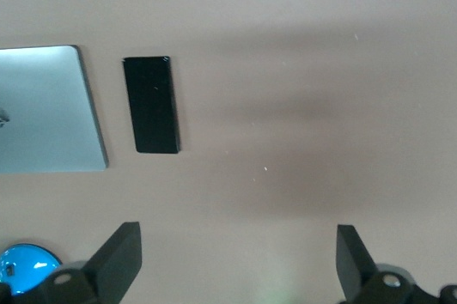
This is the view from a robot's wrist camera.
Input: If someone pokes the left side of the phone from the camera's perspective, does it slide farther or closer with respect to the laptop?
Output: farther
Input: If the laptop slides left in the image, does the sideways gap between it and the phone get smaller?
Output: no
